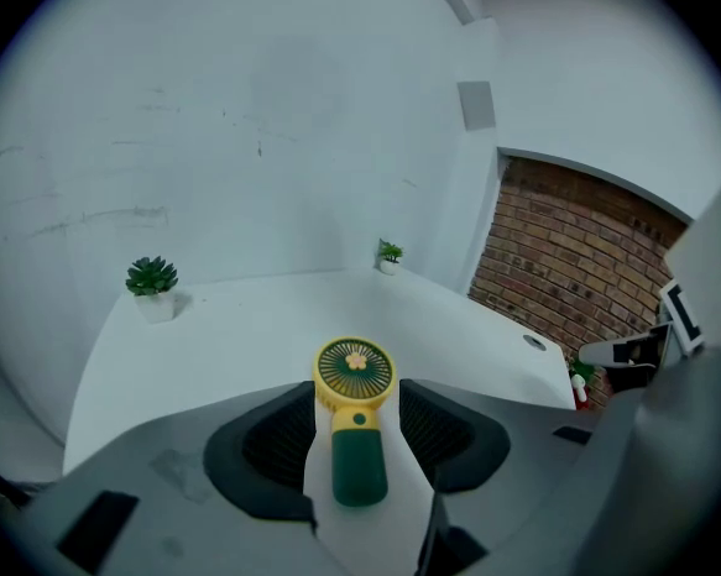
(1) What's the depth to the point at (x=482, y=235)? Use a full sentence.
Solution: The range from the camera to the point at (x=482, y=235) is 832 millimeters.
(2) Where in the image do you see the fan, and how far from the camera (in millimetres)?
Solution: (x=354, y=402), 124 millimeters
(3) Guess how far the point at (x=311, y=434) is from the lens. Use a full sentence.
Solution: The range from the camera to the point at (x=311, y=434) is 82 millimeters.
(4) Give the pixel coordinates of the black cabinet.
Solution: I don't see any black cabinet in this image.
